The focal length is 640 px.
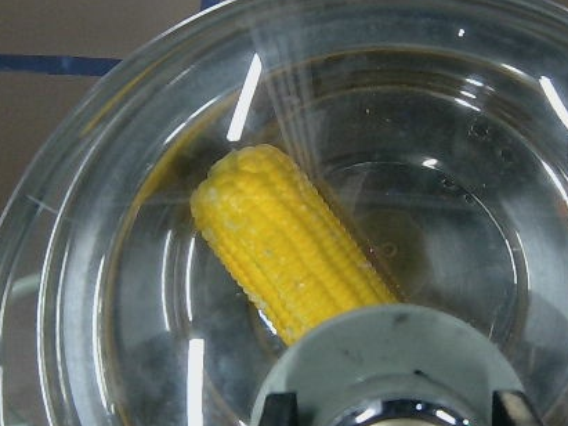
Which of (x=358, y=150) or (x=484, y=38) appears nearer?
(x=484, y=38)

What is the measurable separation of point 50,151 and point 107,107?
0.022 metres

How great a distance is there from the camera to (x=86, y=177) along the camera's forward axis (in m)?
0.216

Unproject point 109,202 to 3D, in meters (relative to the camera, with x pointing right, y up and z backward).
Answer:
(-0.059, 0.004, -0.225)

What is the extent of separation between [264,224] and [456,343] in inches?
4.57

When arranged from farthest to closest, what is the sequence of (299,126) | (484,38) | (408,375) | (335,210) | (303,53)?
1. (335,210)
2. (299,126)
3. (303,53)
4. (484,38)
5. (408,375)

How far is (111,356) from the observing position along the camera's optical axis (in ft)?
0.782

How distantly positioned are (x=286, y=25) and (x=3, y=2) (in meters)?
0.218

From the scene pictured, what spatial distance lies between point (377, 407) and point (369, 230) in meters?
0.154

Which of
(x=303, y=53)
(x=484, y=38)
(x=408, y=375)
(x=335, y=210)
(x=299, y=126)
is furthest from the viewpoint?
(x=335, y=210)

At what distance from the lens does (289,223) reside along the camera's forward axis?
0.841 feet

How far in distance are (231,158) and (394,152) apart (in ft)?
0.224

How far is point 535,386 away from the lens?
0.877ft

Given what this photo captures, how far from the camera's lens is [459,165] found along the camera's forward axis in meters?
0.263

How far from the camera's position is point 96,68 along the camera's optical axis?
356mm

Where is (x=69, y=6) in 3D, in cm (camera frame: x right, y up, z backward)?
(-11.5, 11.1, -35.5)

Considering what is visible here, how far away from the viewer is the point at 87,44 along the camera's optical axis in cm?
35.6

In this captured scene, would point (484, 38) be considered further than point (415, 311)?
Yes

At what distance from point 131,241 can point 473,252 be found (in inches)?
5.64

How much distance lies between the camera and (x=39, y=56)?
361mm

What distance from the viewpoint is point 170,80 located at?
0.703ft

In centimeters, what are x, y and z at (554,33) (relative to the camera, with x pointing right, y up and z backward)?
(8.4, 5.5, -19.0)
